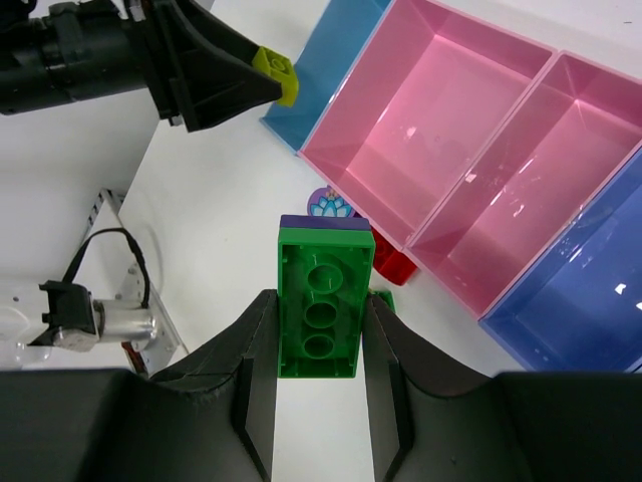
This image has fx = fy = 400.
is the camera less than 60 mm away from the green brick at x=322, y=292 no
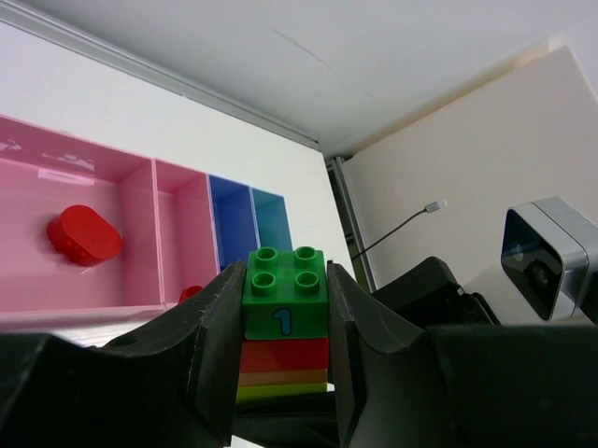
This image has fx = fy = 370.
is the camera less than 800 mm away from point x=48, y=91 yes
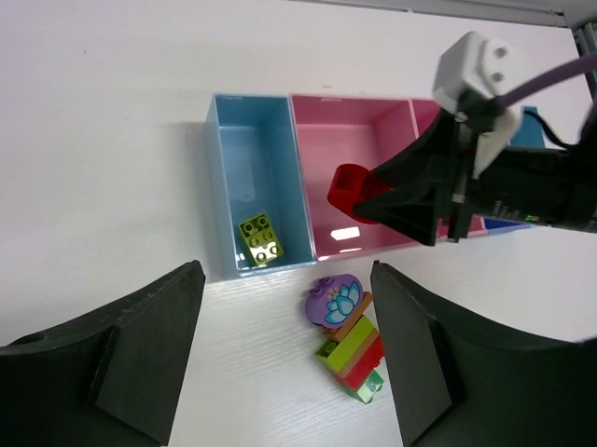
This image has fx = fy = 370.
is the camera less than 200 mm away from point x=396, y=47 no
